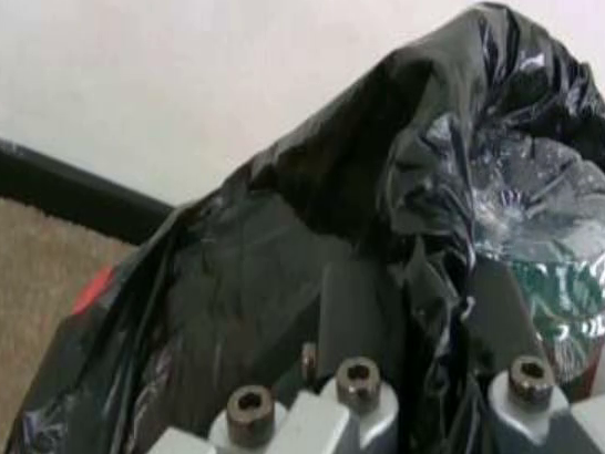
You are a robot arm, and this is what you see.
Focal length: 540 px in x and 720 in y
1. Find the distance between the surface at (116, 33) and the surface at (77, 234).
18.3 centimetres.
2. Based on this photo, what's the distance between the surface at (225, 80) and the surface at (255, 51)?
3.4 centimetres.
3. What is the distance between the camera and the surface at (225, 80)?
46.0 centimetres.
